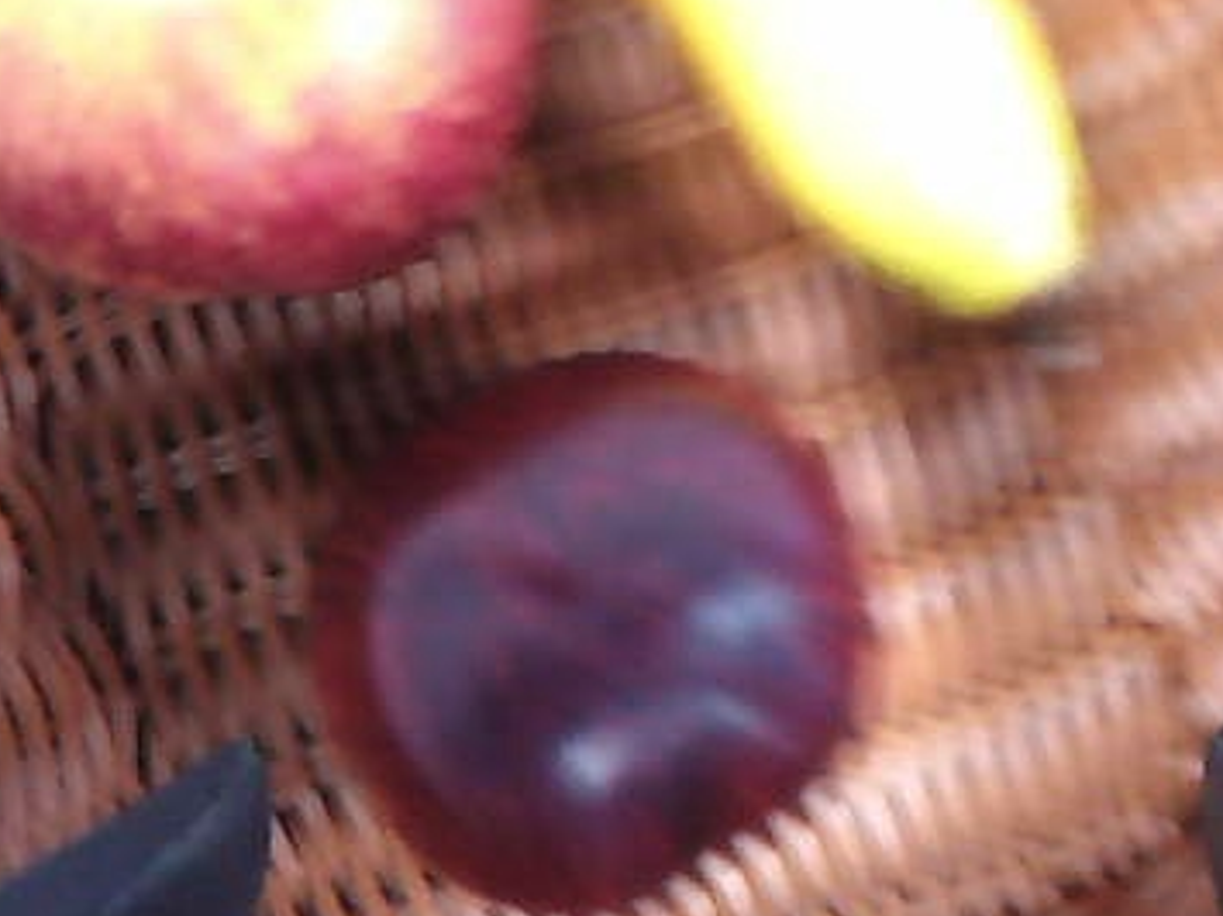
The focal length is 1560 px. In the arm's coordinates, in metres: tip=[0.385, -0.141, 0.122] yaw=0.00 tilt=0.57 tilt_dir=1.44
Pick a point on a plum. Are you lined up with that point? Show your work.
Plum: at (590, 628)
Going straight down, the gripper lands at: (727, 769)
Error right in the image ≈ -0.013 m
Error up in the image ≈ 0.013 m
Image right, in the arm's axes = (cos(yaw), sin(yaw)) = (cos(0.00), sin(0.00)) = (1.000, 0.000)
Image up, in the arm's axes = (-sin(yaw), cos(yaw)) = (0.000, 1.000)
Move = error right × image right + error up × image up = -0.013 × (1.000, 0.000) + 0.013 × (0.000, 1.000) = (-0.013, 0.013) m
Target = tip + move = (0.385, -0.141) + (-0.013, 0.013) = (0.372, -0.128) m
Length of the move = √((-0.013)² + 0.013²) = 0.018 m
Lined up (within 0.02 m)? 0.018 < 0.02, so yes
